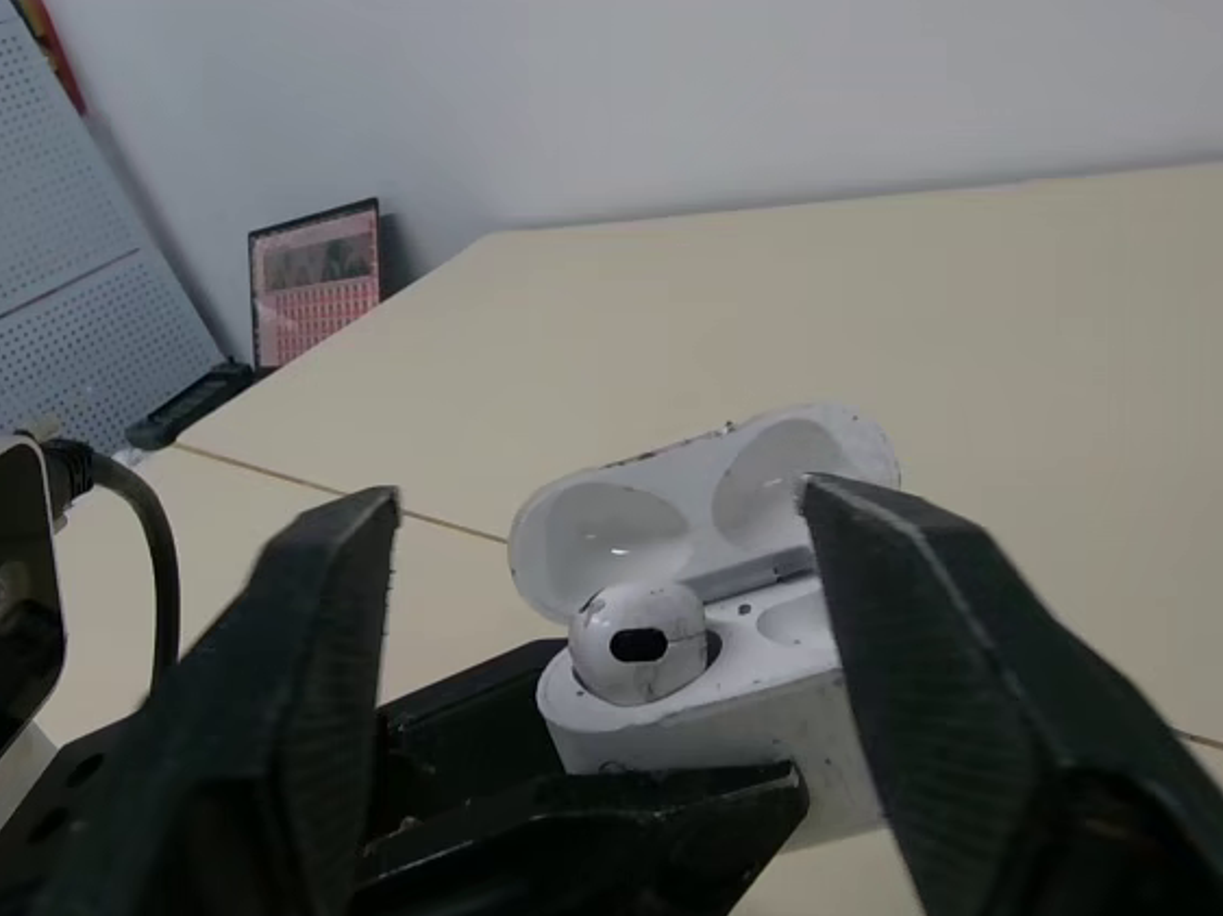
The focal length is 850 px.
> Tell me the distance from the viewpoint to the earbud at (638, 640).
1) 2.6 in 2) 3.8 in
2
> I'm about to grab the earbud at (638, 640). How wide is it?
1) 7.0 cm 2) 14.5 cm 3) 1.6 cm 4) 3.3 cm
3
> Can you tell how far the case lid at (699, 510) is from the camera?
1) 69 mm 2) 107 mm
2
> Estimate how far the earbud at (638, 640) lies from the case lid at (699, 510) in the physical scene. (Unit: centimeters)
1.9 cm
